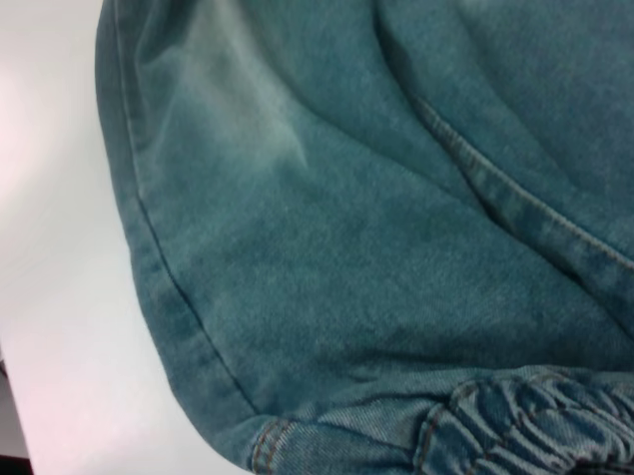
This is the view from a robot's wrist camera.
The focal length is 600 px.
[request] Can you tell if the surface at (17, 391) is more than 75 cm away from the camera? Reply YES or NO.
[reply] NO
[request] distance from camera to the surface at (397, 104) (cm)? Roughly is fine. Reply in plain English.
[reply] The camera is separated from the surface at (397, 104) by 29 cm.
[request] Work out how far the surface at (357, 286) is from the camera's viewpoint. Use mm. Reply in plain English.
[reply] The surface at (357, 286) is at a depth of 269 mm.
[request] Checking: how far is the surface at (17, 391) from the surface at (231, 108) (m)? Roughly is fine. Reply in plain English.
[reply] Measured in 3D, the distance from the surface at (17, 391) to the surface at (231, 108) is 0.19 m.
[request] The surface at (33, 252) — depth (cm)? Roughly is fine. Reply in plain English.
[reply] The camera sees the surface at (33, 252) at a depth of 37 cm.
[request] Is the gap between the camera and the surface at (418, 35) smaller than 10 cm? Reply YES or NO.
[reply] NO
